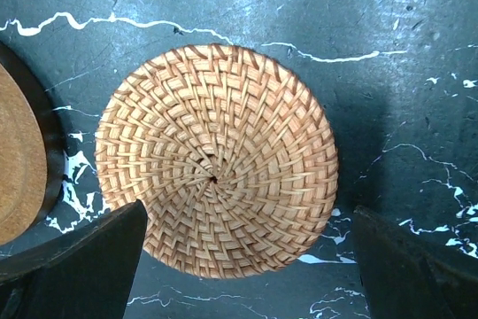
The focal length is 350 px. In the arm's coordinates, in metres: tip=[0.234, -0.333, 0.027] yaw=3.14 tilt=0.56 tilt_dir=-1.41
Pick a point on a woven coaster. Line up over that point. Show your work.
Woven coaster: pixel (214, 136)
Spot straight below the gripper: (247, 209)
Gap right in the picture ≈ -0.013 m
Gap up in the picture ≈ 0.033 m
Picture right, in the arm's axes = (cos(yaw), sin(yaw)) = (cos(3.14), sin(3.14)) = (-1.000, 0.002)
Picture up, in the arm's axes = (-sin(yaw), cos(yaw)) = (-0.002, -1.000)
Move = gap right * picture right + gap up * picture up = -0.013 * (-1.000, 0.002) + 0.033 * (-0.002, -1.000) = (0.013, -0.033) m
New position = tip + move = (0.234, -0.333) + (0.013, -0.033) = (0.247, -0.366) m
Distance to move = sqrt(0.013^2 + (-0.033)^2) = 0.035 m
Lined up before moving (within 0.02 m)? 0.035 >= 0.02, so no
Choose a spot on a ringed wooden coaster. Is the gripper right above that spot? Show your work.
Ringed wooden coaster: pixel (18, 136)
Spot straight below the gripper: (247, 209)
Gap right in the picture ≈ -0.100 m
Gap up in the picture ≈ 0.032 m
Picture right, in the arm's axes = (cos(yaw), sin(yaw)) = (cos(3.14), sin(3.14)) = (-1.000, 0.002)
Picture up, in the arm's axes = (-sin(yaw), cos(yaw)) = (-0.002, -1.000)
Move = gap right * picture right + gap up * picture up = -0.100 * (-1.000, 0.002) + 0.032 * (-0.002, -1.000) = (0.100, -0.032) m
New position = tip + move = (0.234, -0.333) + (0.100, -0.032) = (0.334, -0.365) m
Distance to move = sqrt(0.100^2 + (-0.032)^2) = 0.105 m
Lined up (within 0.02 m)? 0.105 >= 0.02, so no
